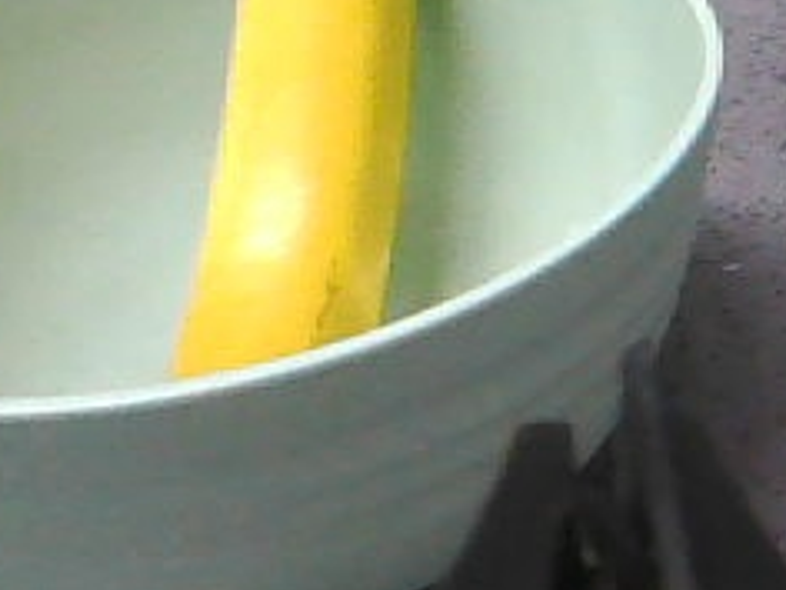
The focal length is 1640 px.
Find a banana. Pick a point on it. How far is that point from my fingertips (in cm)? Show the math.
Where the fingertips would meet: pixel (620, 541), depth ≈ 11.7 cm
Banana: pixel (318, 71), depth ≈ 34.9 cm
Forward = object depth - fingertip depth = 34.9 - 11.7 = 23.2 cm
Right of the fingertips ≈ -5.9 cm
Down from the fingertips ≈ -3.6 cm
Distance = √(forward² + right² + down²) = √(23.2² + (-5.9)² + (-3.6)²) = 24.2 cm
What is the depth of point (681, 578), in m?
0.09
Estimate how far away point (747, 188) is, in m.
0.45
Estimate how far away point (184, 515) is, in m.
0.25
